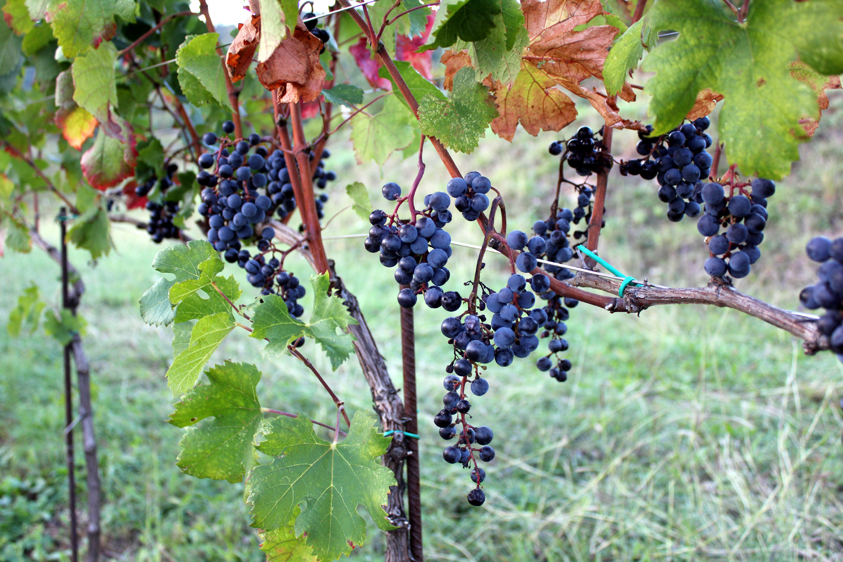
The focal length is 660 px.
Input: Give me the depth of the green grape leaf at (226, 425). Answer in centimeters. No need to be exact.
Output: 47 cm
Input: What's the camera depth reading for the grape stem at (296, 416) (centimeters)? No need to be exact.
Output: 49 cm
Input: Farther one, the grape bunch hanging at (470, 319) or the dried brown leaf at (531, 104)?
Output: The dried brown leaf
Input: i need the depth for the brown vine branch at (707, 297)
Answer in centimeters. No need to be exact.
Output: 37 cm
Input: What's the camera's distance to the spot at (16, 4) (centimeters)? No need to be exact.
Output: 71 cm
